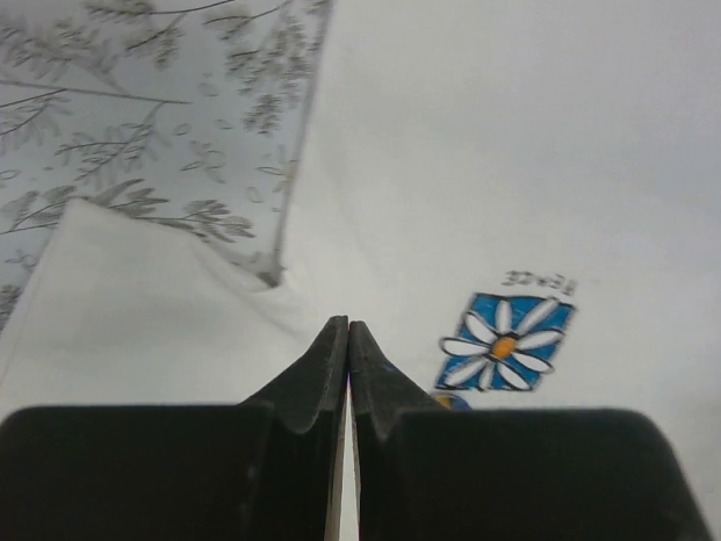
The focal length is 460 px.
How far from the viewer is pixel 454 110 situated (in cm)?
21.7

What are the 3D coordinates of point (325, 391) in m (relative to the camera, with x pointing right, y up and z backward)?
(-0.007, -0.023, -0.086)

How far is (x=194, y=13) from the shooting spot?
0.589 feet

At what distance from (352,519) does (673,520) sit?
0.048 m

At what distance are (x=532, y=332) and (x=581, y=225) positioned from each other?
0.234ft

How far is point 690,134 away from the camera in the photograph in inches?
9.80

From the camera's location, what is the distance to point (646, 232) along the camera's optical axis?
0.887 feet

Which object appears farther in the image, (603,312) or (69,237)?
(603,312)

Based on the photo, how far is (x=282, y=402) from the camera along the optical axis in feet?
0.264

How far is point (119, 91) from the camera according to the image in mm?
185

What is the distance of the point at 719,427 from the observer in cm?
36.8

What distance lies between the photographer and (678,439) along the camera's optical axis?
1.195ft

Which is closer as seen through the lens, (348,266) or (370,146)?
(370,146)

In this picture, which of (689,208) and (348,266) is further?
(689,208)

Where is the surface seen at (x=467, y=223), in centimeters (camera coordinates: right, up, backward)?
(5.7, 2.5, -24.3)

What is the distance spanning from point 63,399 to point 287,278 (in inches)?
5.42

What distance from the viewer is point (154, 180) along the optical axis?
0.663 ft

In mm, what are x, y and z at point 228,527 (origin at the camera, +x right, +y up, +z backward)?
(-9, -17, -29)

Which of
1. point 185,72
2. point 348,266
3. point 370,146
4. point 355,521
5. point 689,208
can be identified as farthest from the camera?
point 689,208

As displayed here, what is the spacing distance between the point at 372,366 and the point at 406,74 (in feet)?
0.503

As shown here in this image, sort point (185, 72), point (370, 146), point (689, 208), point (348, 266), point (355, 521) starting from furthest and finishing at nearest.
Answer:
point (689, 208), point (348, 266), point (370, 146), point (185, 72), point (355, 521)

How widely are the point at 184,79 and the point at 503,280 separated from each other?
193 mm

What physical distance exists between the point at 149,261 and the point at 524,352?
22.5cm
